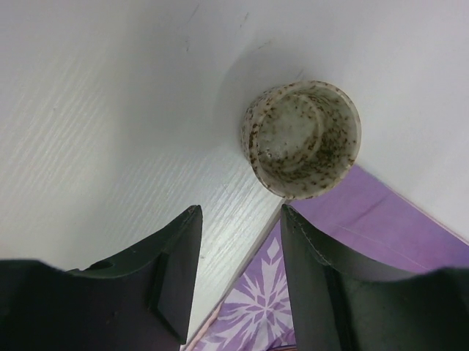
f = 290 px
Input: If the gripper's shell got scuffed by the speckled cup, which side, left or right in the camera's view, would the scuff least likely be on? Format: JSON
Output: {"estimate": "left"}
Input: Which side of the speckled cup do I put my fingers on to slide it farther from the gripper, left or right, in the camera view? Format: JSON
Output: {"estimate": "left"}
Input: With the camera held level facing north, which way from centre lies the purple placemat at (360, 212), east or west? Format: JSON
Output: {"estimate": "east"}
